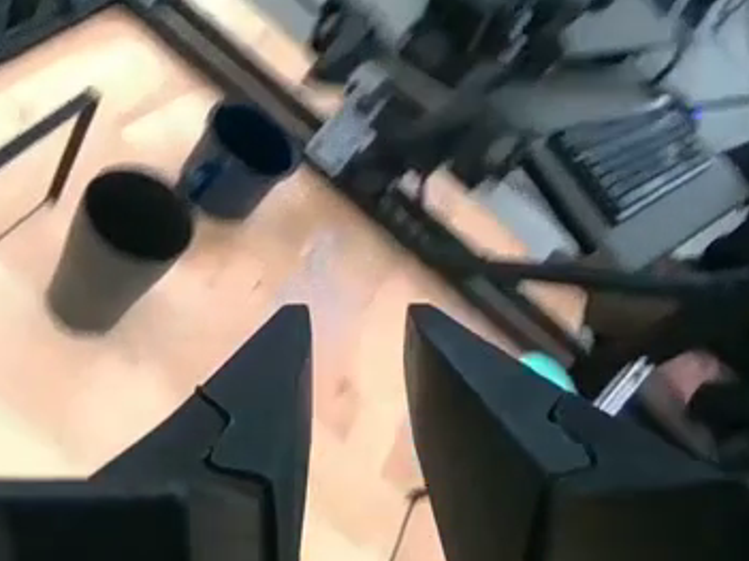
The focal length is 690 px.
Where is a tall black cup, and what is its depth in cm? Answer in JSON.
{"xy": [114, 252], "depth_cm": 42.6}
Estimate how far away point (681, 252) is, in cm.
107.7
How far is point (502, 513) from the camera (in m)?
0.069
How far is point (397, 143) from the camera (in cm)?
79.1
